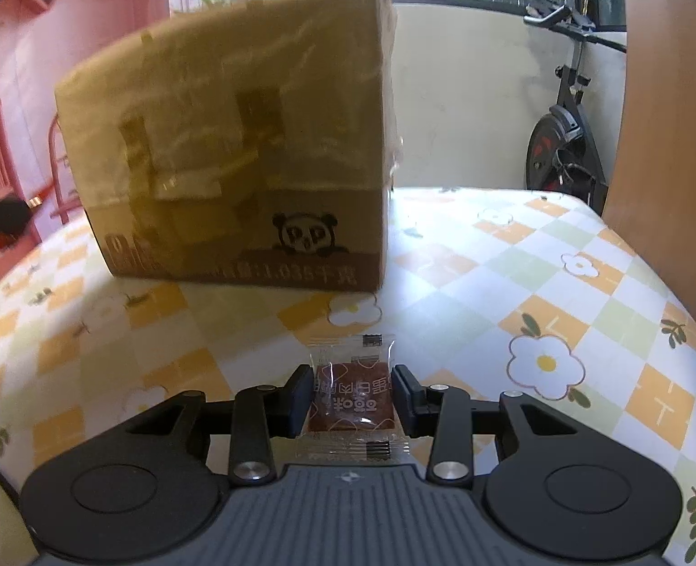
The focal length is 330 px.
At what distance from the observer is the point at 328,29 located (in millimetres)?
150

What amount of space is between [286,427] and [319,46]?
7.35 inches

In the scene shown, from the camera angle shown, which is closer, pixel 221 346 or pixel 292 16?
pixel 292 16

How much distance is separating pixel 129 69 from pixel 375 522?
0.282 metres

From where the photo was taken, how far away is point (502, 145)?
1.404 metres

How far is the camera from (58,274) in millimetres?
331

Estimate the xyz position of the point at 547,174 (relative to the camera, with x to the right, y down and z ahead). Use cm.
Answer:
(76.2, -42.0, 108.8)

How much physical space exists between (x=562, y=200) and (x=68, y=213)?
127.0 cm

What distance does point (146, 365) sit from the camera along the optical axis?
21.1 cm

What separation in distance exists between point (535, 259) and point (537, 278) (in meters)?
0.032

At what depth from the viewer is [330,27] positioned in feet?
0.489

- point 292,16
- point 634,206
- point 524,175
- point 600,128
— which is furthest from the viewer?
point 524,175

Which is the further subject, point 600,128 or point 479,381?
point 600,128

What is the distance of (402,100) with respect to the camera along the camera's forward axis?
1381mm

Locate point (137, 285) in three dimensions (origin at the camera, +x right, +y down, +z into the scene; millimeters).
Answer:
(-211, 1, 294)

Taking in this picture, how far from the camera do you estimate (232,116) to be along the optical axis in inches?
7.46

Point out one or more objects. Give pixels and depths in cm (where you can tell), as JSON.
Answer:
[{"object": "box", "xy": [235, 139], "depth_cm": 19.9}, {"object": "tablecloth", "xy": [512, 284], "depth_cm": 25.6}, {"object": "small clear-wrapped brown snack", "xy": [351, 397]}]

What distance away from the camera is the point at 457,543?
37 millimetres
